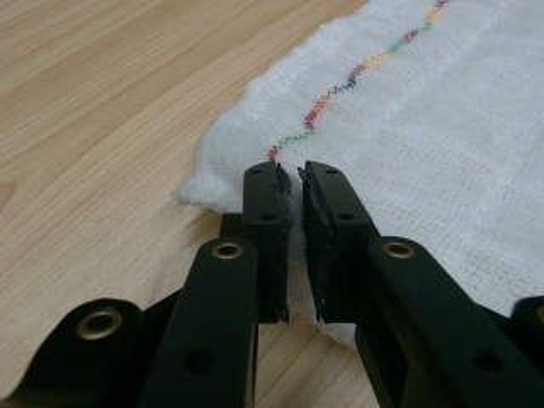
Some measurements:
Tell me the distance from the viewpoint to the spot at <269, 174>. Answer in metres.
~0.102 m.
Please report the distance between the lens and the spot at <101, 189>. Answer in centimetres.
~13.1 cm.
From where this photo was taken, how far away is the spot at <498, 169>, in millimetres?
~137 mm.
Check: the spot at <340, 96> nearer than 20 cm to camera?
Yes.
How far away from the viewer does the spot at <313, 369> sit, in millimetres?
~109 mm.
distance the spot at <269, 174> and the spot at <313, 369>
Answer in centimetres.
~5.9 cm.
